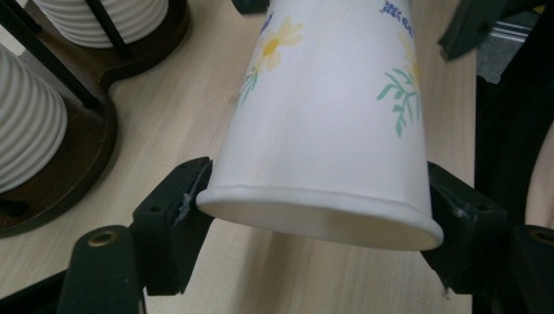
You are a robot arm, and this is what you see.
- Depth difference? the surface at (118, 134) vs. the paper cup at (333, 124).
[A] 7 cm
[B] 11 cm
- B
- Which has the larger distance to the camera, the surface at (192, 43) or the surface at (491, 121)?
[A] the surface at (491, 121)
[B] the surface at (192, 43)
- A
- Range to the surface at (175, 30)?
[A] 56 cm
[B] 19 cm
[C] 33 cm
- B
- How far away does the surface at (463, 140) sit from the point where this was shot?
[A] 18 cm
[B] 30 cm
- A
